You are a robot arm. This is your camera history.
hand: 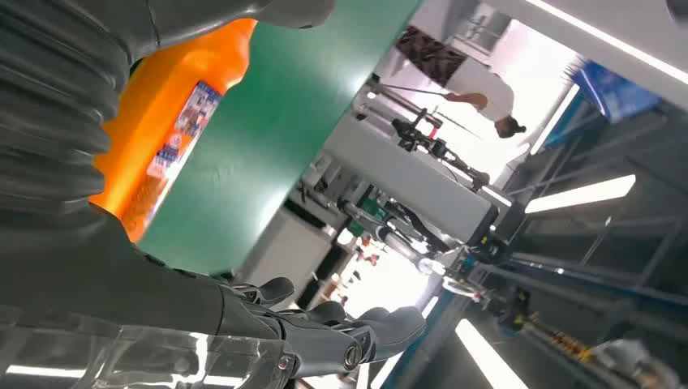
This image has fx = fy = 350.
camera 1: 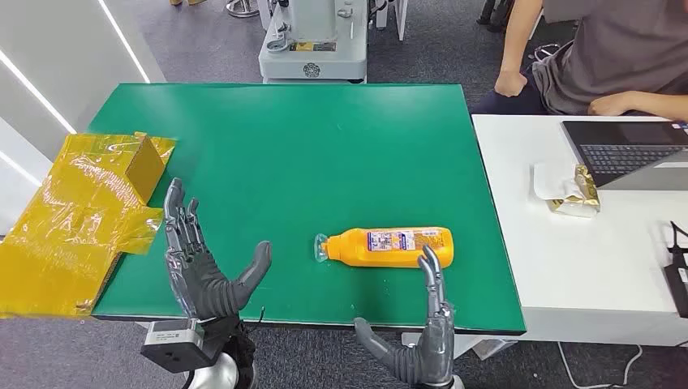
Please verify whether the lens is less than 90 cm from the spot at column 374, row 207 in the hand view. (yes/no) No.
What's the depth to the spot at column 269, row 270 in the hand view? 197 cm.
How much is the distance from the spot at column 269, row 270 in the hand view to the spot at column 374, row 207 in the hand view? 70 cm.
